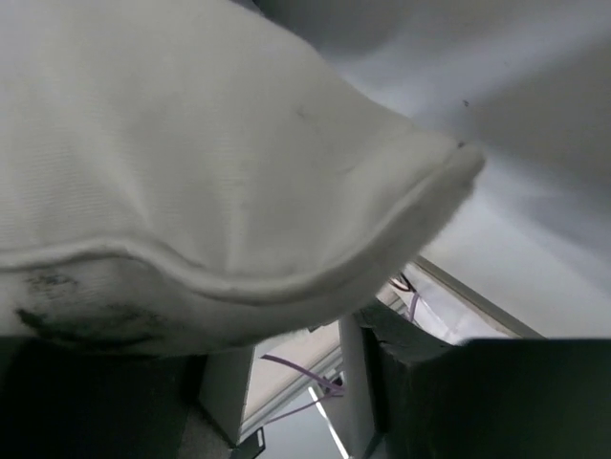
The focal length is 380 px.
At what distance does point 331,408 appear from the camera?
1071 millimetres

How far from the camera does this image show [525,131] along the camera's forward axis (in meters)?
0.088

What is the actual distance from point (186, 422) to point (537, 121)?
0.310 feet

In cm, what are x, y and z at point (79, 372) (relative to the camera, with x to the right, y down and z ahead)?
(-2.5, 1.6, 4.1)

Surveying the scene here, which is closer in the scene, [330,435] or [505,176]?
[505,176]

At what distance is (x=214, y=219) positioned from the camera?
0.201 feet

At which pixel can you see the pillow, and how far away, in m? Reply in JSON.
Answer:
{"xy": [190, 163], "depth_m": 0.062}

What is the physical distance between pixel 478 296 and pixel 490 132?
0.558ft

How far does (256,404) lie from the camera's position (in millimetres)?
950

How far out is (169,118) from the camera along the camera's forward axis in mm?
64

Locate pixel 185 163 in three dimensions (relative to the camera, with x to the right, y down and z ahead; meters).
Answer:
(-0.020, -0.011, 0.062)

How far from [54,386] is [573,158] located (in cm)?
9.8

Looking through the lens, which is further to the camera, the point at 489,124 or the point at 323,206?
the point at 489,124

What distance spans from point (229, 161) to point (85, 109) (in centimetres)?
2.5

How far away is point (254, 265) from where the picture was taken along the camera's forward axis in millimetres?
60

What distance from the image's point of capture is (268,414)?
975 mm

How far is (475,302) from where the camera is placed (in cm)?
24.9

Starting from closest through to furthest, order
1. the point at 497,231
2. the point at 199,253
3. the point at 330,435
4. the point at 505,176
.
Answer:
the point at 199,253 < the point at 505,176 < the point at 497,231 < the point at 330,435
